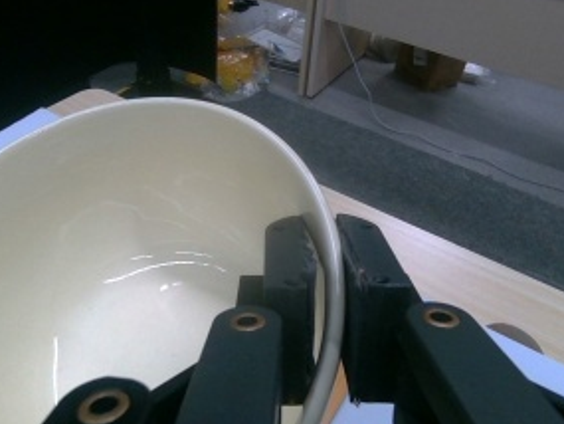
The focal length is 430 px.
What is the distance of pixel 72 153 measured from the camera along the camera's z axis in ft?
0.540

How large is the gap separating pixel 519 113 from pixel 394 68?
1.889 feet

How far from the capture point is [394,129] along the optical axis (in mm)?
1662

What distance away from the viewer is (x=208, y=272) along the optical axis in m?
0.182

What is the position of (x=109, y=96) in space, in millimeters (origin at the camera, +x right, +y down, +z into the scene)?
(-217, -145, 539)

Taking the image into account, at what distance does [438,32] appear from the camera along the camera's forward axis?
1.415 m

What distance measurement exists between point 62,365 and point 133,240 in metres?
0.056

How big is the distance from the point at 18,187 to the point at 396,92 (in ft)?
6.150

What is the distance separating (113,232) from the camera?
0.180 metres

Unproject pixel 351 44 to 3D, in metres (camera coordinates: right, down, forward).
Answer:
(0.302, -0.731, 1.893)

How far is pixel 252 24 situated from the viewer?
7.028 ft

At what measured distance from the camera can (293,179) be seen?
115 mm

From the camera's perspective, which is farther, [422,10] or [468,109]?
[468,109]

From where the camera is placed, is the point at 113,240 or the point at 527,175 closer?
the point at 113,240

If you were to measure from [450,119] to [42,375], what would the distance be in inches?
71.22

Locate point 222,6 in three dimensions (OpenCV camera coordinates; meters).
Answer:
(-0.315, -1.083, 2.285)

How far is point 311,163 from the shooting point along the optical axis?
1.481 meters

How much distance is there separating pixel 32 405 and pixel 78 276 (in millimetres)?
50

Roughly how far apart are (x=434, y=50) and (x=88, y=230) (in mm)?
1515

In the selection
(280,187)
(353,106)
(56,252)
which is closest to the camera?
(280,187)

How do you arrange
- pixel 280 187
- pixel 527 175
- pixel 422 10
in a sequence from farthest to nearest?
1. pixel 527 175
2. pixel 422 10
3. pixel 280 187

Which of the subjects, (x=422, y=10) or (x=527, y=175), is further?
(x=527, y=175)

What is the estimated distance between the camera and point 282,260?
0.277 feet
